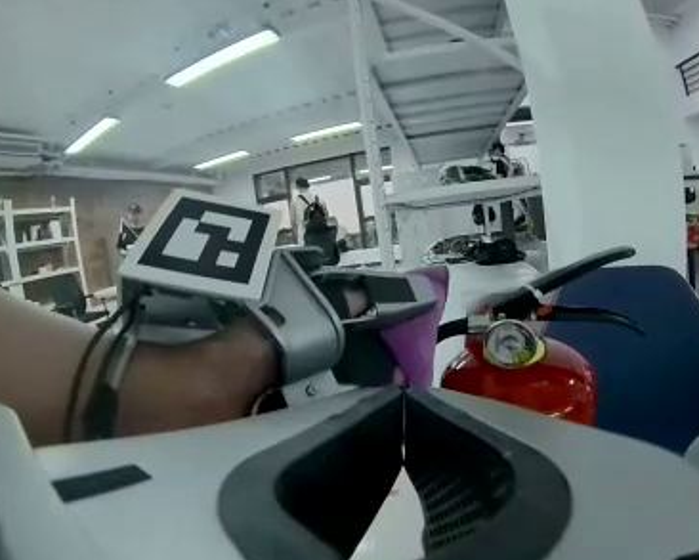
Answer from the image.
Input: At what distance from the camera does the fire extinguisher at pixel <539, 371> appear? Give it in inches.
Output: 6
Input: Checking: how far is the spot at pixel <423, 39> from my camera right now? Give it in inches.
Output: 43
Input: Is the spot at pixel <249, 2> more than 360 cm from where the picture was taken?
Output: No.
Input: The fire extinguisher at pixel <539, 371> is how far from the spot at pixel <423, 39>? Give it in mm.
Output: 1558
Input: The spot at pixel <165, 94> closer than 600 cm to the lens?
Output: Yes.
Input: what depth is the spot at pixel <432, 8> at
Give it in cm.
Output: 86
